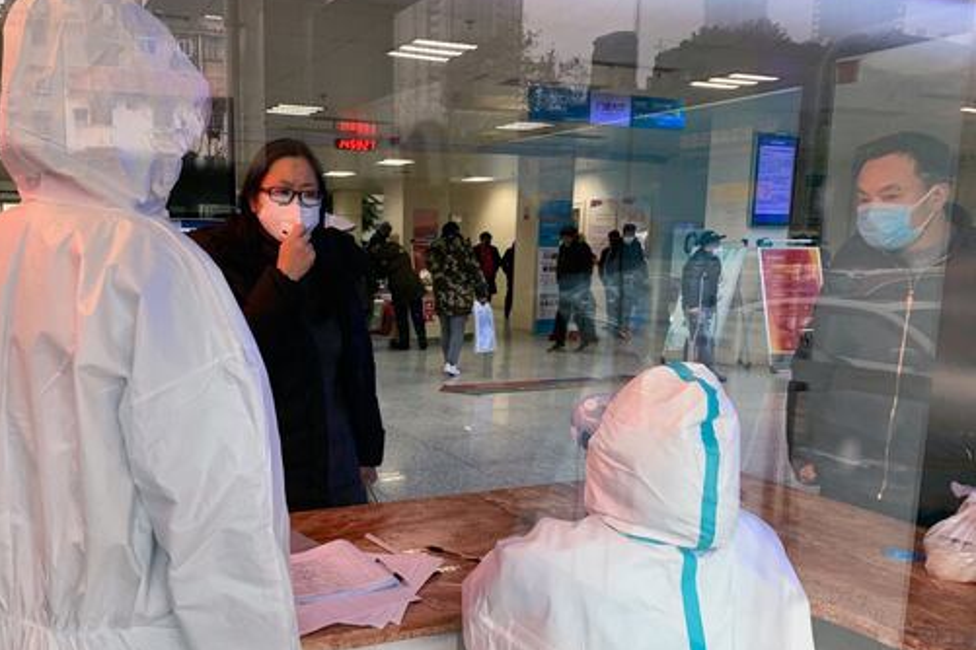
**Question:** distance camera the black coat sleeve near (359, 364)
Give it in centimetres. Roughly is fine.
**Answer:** About 280 centimetres.

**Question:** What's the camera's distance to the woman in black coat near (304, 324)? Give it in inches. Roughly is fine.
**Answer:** Roughly 106 inches.

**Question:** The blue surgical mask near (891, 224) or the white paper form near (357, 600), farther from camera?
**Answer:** The blue surgical mask is further away.

